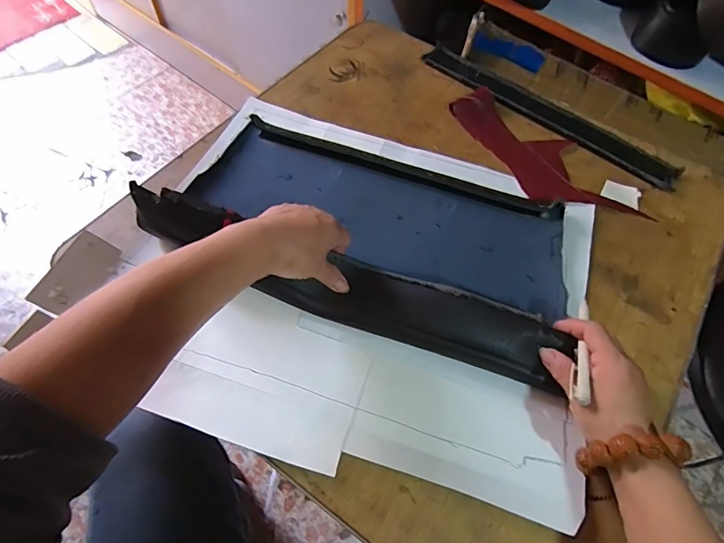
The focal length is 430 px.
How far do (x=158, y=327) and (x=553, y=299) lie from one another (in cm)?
36.7

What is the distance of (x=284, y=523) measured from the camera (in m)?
0.813

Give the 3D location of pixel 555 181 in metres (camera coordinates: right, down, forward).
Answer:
(0.244, -0.113, 0.542)

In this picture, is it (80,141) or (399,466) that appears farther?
(80,141)

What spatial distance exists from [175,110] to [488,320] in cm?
132.1

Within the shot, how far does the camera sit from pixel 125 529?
405mm

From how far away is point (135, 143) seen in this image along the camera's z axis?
4.160 ft

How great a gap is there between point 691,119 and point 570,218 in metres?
0.228

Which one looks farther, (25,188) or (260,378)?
(25,188)

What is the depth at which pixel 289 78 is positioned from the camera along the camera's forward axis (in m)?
0.616

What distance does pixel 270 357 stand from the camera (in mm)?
409

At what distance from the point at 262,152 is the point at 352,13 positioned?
16.07 inches

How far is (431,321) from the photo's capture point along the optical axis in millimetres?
430

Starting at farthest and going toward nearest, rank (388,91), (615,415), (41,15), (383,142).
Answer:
(41,15)
(388,91)
(383,142)
(615,415)

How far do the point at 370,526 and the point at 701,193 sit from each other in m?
0.555

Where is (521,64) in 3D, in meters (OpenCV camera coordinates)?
(0.234, -0.303, 0.629)

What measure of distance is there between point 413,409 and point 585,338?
0.529 ft

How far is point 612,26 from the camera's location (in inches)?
22.50

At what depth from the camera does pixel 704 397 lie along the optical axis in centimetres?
43.8

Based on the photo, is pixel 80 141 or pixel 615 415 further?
pixel 80 141

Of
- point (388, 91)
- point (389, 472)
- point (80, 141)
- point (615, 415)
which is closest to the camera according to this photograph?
point (615, 415)

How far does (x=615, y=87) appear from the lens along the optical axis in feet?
1.904

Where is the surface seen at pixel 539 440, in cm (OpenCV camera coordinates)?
(15.7, 15.0, 38.0)
